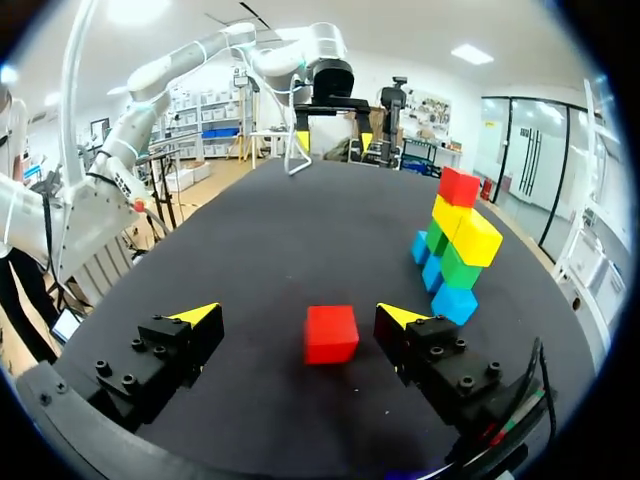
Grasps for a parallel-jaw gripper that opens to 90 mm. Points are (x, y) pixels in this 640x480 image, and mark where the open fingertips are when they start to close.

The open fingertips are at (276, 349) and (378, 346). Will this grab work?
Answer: Yes

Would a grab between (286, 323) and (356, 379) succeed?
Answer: Yes

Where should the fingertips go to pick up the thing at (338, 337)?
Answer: [[290, 342], [363, 339]]

